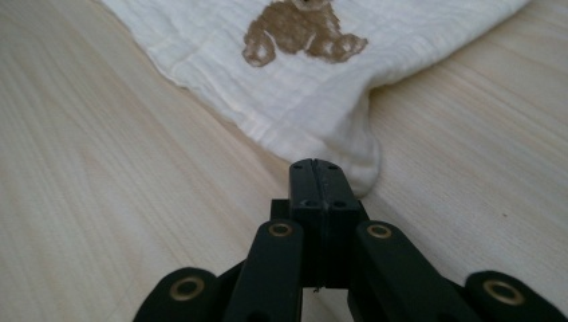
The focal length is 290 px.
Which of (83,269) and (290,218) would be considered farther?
(83,269)

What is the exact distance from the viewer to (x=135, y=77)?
0.16 metres

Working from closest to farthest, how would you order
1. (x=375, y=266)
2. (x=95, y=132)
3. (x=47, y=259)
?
(x=375, y=266)
(x=47, y=259)
(x=95, y=132)

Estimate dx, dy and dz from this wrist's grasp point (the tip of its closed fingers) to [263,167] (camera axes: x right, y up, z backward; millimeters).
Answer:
(-18, 4, -19)

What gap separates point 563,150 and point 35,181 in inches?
9.49

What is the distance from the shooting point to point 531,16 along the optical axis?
14.1 cm

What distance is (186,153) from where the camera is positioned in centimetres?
14.0

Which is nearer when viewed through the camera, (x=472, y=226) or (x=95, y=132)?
(x=472, y=226)

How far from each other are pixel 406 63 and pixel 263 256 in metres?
0.12

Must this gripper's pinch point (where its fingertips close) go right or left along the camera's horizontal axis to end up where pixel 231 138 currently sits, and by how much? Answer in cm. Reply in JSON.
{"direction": "left", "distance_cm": 3.4}

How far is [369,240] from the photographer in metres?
0.07

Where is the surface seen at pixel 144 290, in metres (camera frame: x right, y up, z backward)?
(-0.058, -0.054, -0.120)

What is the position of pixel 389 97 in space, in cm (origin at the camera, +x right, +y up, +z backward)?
(5.0, 3.0, -13.7)

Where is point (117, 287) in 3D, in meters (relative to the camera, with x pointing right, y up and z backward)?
(-0.070, -0.053, -0.122)

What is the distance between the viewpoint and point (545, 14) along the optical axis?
14.1 cm

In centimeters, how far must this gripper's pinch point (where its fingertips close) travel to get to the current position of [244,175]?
3.3

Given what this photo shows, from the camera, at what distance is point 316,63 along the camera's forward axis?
149mm

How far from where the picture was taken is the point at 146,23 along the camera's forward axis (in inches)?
6.89

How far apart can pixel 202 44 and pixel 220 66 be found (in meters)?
0.02

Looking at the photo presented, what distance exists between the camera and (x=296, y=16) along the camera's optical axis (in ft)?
0.53

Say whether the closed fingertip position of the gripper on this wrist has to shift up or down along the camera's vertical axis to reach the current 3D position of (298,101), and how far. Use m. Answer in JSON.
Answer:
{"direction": "up", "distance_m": 0.035}

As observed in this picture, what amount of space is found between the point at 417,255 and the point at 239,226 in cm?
7.9

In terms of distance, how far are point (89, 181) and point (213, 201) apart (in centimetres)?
6.6

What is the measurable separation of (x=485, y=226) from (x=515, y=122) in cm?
4.8

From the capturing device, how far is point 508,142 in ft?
0.40

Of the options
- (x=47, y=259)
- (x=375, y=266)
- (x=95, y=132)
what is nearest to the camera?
(x=375, y=266)
